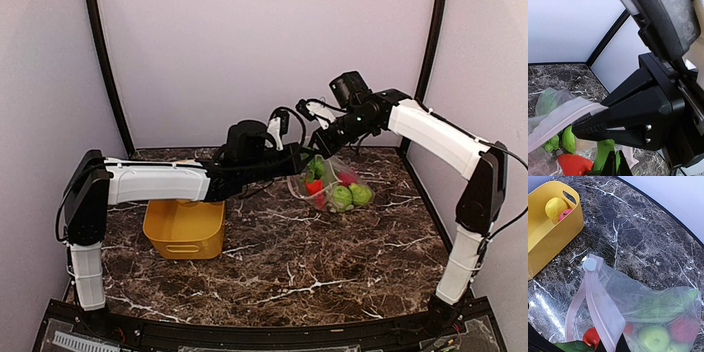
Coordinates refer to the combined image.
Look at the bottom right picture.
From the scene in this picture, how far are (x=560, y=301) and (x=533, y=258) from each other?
139 millimetres

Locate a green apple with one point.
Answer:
(654,337)

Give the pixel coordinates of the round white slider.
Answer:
(589, 264)

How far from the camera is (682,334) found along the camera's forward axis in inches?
10.82

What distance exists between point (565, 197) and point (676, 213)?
388 millimetres

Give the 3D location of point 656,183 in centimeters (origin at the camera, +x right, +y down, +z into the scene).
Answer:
(14.7, -28.6, 36.6)

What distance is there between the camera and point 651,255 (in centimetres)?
35.4

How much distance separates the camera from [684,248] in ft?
1.180

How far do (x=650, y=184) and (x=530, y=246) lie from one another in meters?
0.491

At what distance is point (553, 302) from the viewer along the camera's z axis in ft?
1.038

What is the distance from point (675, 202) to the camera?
14.41 inches

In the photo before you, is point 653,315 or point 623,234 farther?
point 623,234

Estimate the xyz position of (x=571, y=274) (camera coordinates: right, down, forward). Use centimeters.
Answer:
(-12.5, 3.0, 34.1)

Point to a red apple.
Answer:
[564, 213]

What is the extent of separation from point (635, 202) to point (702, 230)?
25.6 centimetres

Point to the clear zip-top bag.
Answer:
[652, 297]

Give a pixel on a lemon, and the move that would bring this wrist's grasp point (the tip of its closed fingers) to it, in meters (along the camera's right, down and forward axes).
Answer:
[556, 208], offset (-0.185, -0.228, 0.243)

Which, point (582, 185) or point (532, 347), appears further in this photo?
point (582, 185)

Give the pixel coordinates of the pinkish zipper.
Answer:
(597, 304)

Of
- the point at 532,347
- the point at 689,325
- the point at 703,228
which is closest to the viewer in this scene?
the point at 532,347

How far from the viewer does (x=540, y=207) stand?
36.0 cm

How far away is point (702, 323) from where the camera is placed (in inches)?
11.43

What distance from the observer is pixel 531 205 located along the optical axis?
1.074 feet
